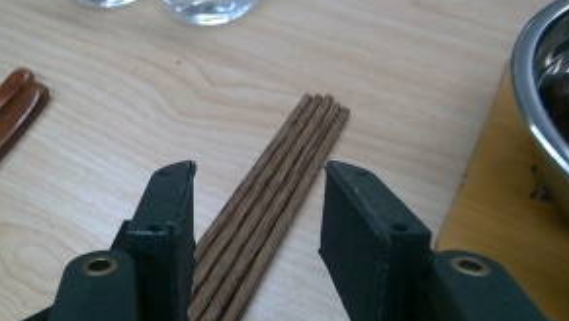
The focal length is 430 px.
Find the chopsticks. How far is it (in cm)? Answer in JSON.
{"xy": [290, 159], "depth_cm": 18.7}
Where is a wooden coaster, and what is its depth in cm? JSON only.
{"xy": [515, 228], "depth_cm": 15.9}
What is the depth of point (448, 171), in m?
0.180
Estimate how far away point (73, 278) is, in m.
0.066
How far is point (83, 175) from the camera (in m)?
0.201
